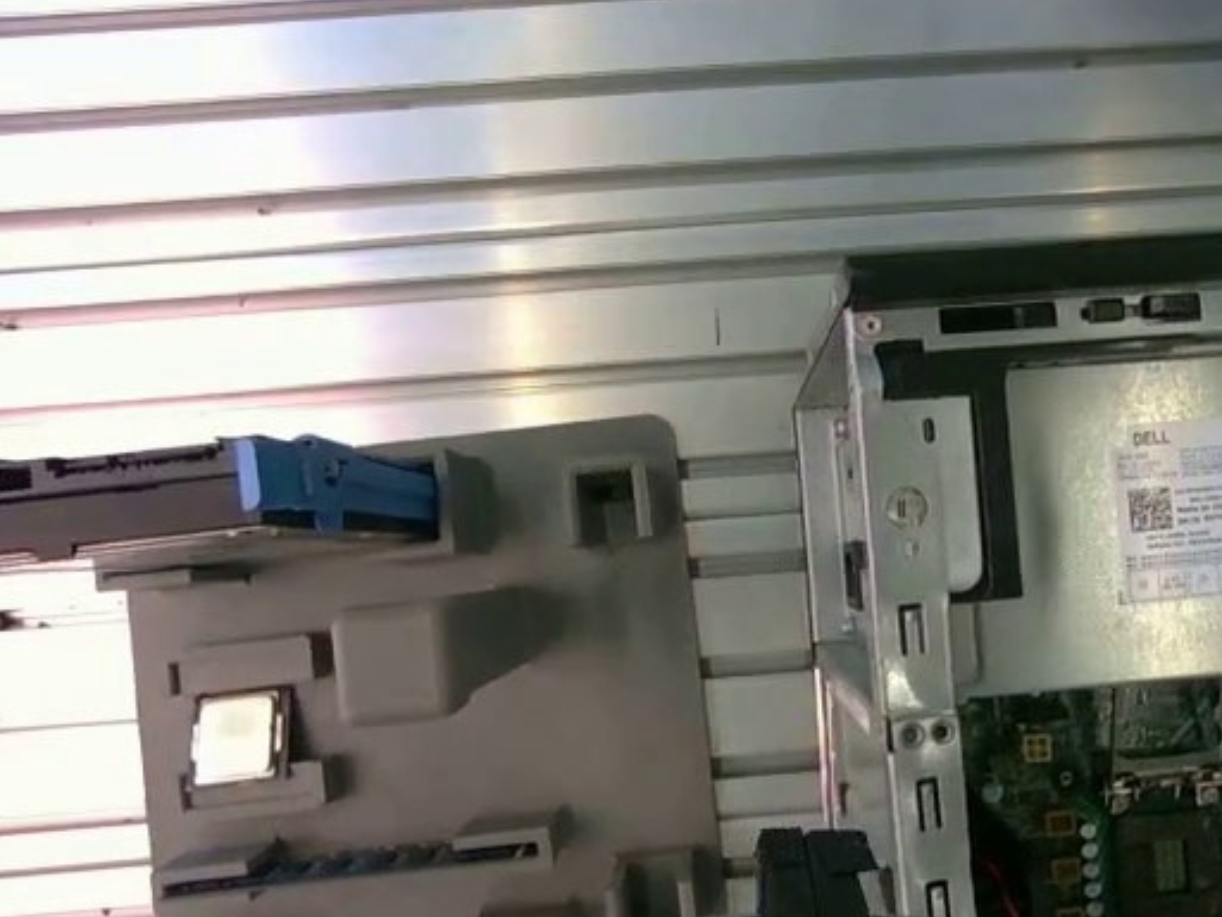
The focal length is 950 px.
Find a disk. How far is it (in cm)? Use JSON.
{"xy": [110, 503], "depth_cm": 21.9}
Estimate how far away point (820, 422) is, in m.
0.368
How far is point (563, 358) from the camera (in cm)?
37.8
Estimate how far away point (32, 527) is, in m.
0.218
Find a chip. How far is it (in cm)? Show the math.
Location: (237, 739)
Opposite edges: (191, 739), (284, 739)
Size in the image = 284 - 191 = 93 px
Actual size: about 3.5 cm
Distance = focal length * actual size / size in the image = 950 * 3.5 / 93 = 35.8 cm
